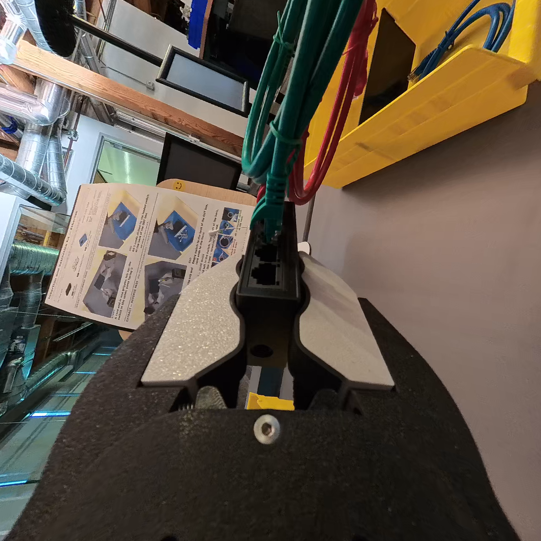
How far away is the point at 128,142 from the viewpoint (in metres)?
3.596

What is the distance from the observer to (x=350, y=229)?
405mm

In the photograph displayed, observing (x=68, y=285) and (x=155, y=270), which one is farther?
(x=68, y=285)

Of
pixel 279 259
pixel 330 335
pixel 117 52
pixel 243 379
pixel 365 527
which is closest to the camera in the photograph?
pixel 365 527

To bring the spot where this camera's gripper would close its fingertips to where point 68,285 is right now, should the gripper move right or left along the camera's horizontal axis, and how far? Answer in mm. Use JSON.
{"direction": "left", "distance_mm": 426}

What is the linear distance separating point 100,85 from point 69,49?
1104 mm

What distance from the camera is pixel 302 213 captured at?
581 millimetres

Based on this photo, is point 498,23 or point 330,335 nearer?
point 330,335

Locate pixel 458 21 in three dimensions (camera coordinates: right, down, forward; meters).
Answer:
(0.224, -0.296, 0.271)

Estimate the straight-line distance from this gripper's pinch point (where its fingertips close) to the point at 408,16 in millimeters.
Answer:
432

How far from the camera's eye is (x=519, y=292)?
0.633ft

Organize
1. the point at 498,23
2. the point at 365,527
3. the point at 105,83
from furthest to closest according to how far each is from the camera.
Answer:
the point at 105,83, the point at 498,23, the point at 365,527

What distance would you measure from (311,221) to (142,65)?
226.61 inches

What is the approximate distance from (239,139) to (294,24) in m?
3.251

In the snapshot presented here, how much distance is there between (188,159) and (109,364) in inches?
39.68

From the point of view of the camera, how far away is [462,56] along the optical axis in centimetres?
17.7

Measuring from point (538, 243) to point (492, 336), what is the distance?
0.284ft

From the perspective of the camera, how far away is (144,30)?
4.179m

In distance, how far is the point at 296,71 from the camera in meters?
0.071

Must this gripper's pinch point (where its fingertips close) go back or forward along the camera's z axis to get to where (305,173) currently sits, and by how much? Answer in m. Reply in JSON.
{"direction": "forward", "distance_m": 0.263}

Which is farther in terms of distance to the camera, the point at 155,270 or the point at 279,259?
the point at 155,270

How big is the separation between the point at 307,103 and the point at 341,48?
16mm

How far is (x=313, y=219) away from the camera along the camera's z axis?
20.75 inches

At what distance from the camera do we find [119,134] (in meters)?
3.561

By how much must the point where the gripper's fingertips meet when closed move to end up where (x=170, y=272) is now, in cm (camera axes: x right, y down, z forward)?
(-19.4, 1.3, 30.0)

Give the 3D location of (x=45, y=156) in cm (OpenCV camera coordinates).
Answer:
(-269.5, -136.9, 271.9)

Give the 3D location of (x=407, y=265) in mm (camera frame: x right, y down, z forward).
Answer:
(175, -6, 291)
